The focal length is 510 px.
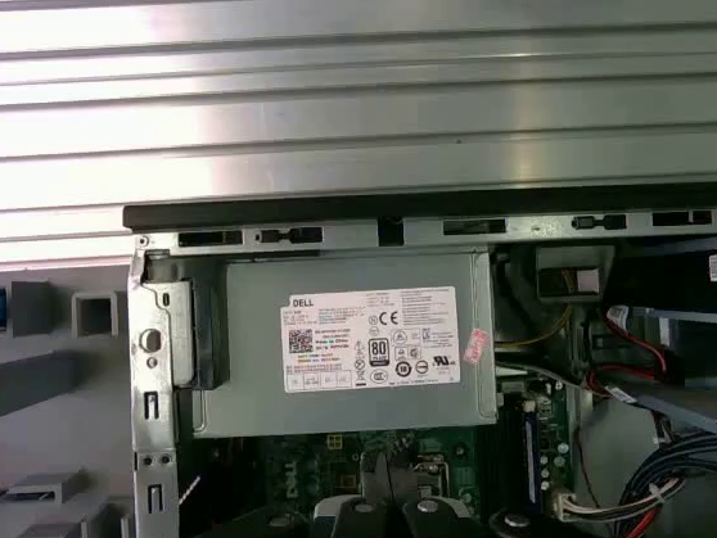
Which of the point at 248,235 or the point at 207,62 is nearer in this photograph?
the point at 248,235

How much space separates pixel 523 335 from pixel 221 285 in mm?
240

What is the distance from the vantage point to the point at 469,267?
0.22m

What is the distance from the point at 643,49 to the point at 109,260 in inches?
17.33

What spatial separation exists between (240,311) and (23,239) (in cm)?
25.8

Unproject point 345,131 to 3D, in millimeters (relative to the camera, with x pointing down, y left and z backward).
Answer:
(-104, 10, -386)

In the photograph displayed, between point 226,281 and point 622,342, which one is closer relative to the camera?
point 226,281

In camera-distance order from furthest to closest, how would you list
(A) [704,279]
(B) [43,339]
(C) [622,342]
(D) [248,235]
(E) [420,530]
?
(B) [43,339] > (C) [622,342] > (A) [704,279] > (D) [248,235] > (E) [420,530]

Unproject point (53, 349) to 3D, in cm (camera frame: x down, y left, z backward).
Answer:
(5.9, 22.4, -36.8)

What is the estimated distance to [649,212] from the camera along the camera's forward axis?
0.719 feet

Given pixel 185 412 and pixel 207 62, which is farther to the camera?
pixel 207 62

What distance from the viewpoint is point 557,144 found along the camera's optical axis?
0.39 meters

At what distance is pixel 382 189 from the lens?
38.5 cm

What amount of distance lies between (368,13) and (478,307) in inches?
10.78

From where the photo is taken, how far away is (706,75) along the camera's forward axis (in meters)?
0.39

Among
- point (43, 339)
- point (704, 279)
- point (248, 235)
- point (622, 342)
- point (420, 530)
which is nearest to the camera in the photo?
point (420, 530)

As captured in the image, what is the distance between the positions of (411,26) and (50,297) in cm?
33.9

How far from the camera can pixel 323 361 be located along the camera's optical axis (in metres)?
0.22

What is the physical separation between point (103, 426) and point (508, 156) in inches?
14.30

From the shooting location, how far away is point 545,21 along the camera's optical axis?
0.39 m

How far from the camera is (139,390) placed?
0.678 ft

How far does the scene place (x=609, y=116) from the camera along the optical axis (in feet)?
1.28

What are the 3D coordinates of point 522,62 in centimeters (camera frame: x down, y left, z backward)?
(-15.9, -12.6, -39.1)
